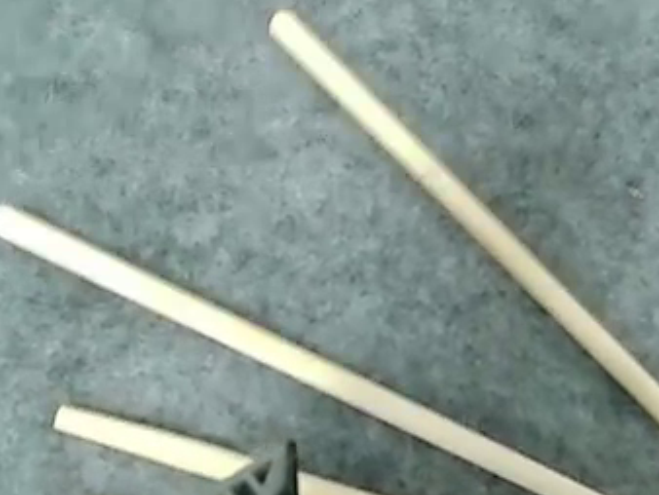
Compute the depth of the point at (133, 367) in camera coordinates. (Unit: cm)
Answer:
about 16.5 cm
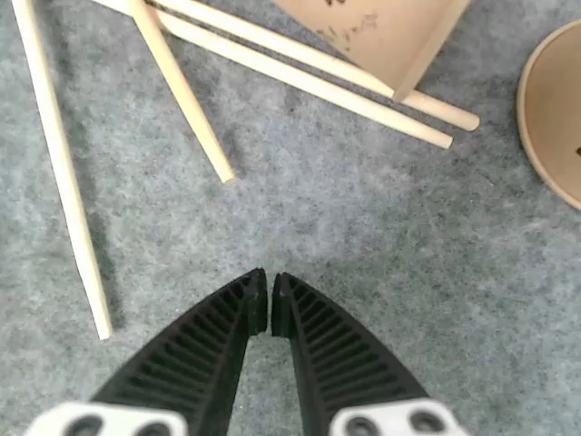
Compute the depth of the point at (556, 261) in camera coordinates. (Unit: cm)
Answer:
about 18.0 cm
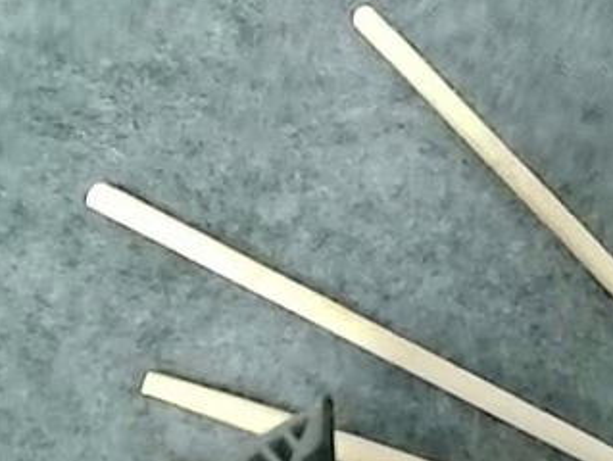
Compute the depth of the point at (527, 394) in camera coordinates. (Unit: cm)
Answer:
about 17.2 cm
